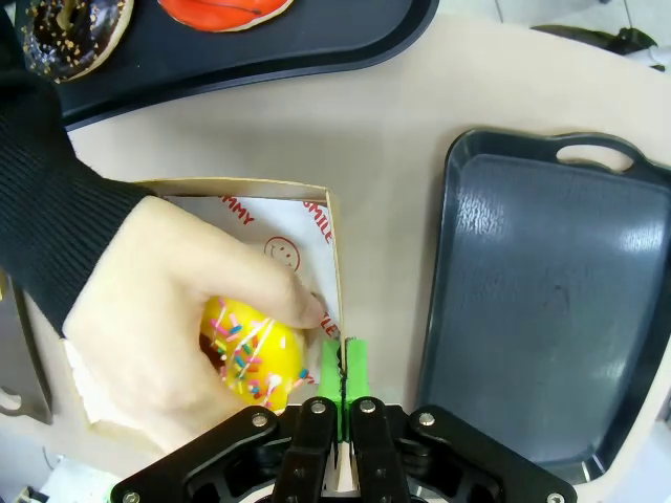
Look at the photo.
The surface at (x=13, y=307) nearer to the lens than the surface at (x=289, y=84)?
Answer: no
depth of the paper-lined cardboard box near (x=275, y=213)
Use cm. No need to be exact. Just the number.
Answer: 15
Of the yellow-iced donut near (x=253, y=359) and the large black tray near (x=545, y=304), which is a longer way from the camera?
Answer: large black tray
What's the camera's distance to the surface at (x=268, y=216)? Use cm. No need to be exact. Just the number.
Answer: 16
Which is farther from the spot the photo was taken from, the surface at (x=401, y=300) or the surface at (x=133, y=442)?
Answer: surface at (x=133, y=442)
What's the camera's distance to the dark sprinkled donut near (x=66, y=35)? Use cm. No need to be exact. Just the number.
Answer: 24
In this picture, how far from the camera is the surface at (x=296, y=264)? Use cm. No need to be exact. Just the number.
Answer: 16
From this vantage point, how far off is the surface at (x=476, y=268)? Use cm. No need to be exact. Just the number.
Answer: 31
